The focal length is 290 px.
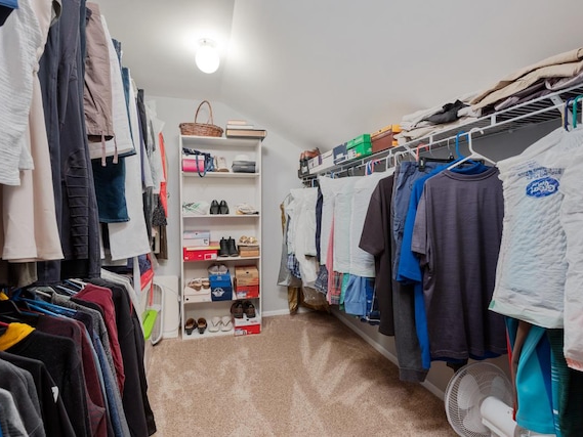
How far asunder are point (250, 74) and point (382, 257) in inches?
63.0

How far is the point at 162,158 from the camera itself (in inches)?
84.0

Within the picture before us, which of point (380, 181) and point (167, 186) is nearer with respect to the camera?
point (380, 181)

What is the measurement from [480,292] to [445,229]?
0.27 m

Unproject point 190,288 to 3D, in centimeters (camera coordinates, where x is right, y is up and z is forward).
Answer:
(-95, -65, 267)

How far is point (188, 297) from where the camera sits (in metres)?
2.59

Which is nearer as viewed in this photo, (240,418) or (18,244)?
(18,244)

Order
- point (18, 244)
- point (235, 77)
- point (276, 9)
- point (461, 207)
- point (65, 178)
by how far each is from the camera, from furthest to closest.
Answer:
point (235, 77)
point (276, 9)
point (461, 207)
point (65, 178)
point (18, 244)

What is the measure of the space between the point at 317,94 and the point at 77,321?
1.78 m

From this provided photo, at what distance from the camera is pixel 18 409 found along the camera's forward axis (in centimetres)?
54

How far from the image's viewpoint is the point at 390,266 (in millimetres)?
1378

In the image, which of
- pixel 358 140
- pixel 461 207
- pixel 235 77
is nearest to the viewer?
pixel 461 207

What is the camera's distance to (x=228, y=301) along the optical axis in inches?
116

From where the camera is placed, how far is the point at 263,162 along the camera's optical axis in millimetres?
3002

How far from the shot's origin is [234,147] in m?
2.91

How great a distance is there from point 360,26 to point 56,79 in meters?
1.19

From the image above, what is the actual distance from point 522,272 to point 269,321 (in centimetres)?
247

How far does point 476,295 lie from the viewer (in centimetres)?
113

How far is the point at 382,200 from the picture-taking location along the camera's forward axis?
142 centimetres

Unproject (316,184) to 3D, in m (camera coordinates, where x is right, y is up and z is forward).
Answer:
(0.23, 0.33, 2.81)

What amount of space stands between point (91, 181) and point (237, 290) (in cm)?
211

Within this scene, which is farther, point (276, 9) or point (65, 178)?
point (276, 9)

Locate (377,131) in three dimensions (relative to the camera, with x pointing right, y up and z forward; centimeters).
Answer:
(54, 55, 186)
